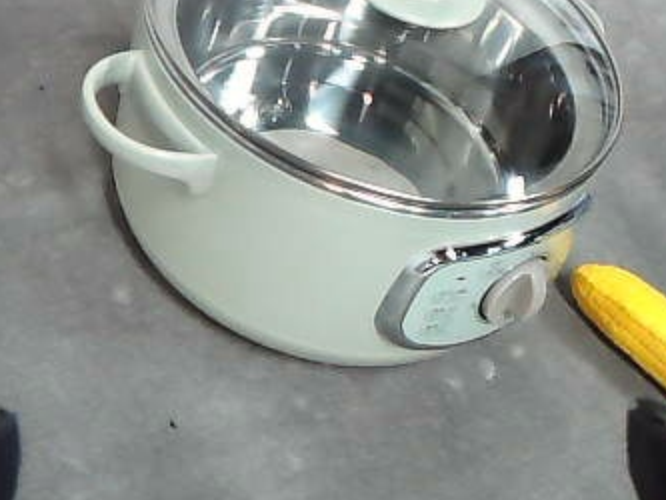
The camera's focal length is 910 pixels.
<question>How far must the fingertips go to be at the pot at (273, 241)? Reply in plain English.</question>
<answer>Looks like 26.1 centimetres.</answer>
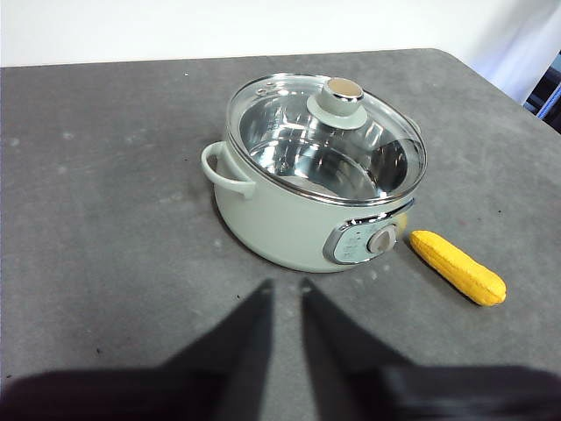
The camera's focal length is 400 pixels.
<question>How far must the fingertips go to be at the pot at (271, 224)? Reply in plain English.</question>
<answer>Looks like 28.9 centimetres.</answer>
